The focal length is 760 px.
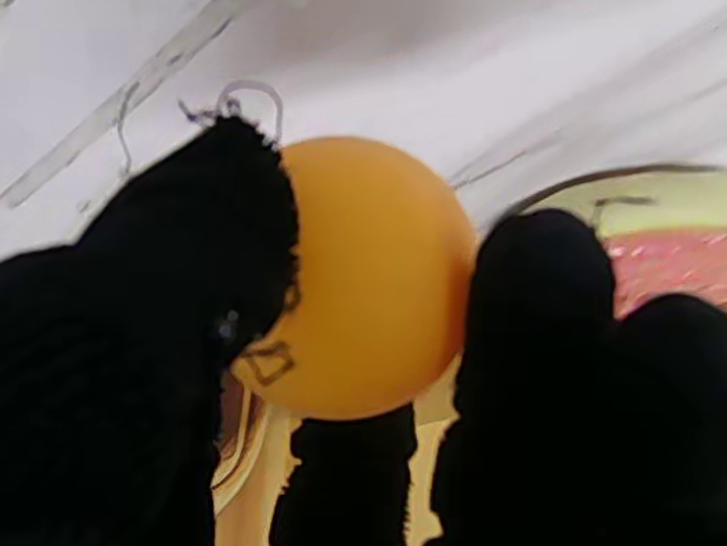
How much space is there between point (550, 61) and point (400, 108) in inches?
1.77

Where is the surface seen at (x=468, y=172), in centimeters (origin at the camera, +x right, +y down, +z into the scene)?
(3.6, -3.5, 28.6)

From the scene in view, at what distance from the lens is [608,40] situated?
0.760 feet

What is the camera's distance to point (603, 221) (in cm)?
27.8

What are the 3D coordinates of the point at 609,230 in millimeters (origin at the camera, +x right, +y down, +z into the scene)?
(82, -13, 276)

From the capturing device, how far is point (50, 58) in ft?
0.710

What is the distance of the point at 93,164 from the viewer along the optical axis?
263 millimetres

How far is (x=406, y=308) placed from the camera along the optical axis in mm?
115

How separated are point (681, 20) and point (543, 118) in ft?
0.157

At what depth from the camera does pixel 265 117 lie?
24.8 centimetres

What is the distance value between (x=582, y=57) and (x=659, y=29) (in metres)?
0.020

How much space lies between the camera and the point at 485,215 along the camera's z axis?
0.312 meters

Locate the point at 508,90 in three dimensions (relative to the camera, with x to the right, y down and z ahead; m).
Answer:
(0.042, -0.054, 0.246)

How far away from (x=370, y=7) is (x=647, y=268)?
14.5cm

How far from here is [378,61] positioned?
230mm

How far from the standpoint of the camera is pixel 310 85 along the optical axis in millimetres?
237
